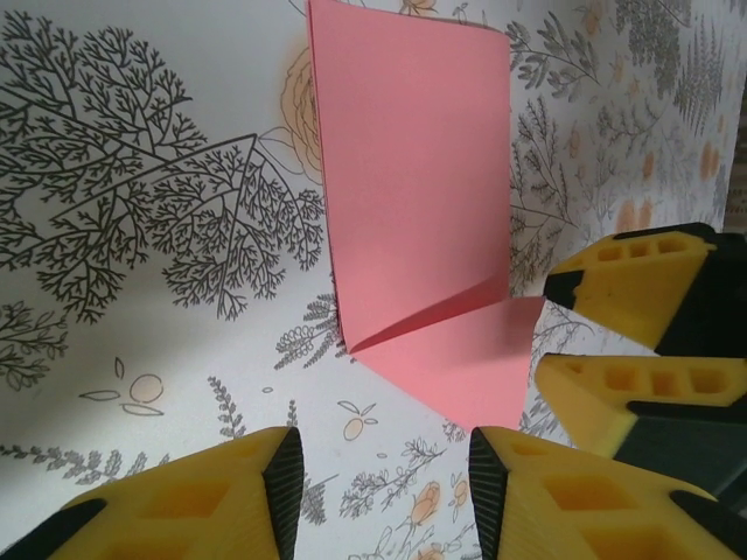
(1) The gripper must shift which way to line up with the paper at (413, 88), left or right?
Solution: Right.
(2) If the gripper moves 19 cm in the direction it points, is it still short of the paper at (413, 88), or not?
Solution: No.
